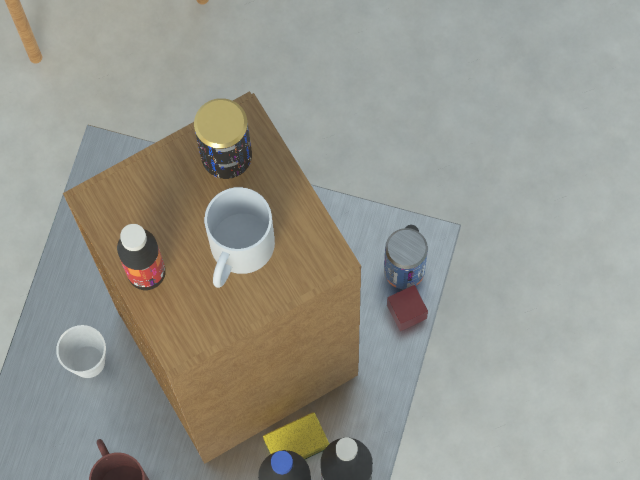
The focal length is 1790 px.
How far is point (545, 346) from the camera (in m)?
3.637
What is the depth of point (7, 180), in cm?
376.1
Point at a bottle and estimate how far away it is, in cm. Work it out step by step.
Position in the image: (141, 257)
Edges: (122, 263), (159, 250)
Span in the image = sqrt((159 - 122)^2 + (263 - 250)^2) = 39 px
True span ≈ 4.7 cm
Depth = focal length * true span / span in the image = 1790 * 4.7 / 39 = 215.7 cm
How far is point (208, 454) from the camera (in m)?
2.748
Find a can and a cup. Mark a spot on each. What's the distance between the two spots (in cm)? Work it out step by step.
Can: pixel (223, 138), depth ≈ 220.4 cm
Cup: pixel (82, 351), depth ≈ 284.5 cm
Difference in the image plane ≈ 39.7 cm
Depth difference = 284.5 - 220.4 = 64.1 cm
Straight-line distance = sqrt(difference in the image plane^2 + depth difference^2) = sqrt(39.7^2 + 64.1^2) = 75.4 cm
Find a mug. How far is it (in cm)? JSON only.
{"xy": [116, 466], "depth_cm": 278.2}
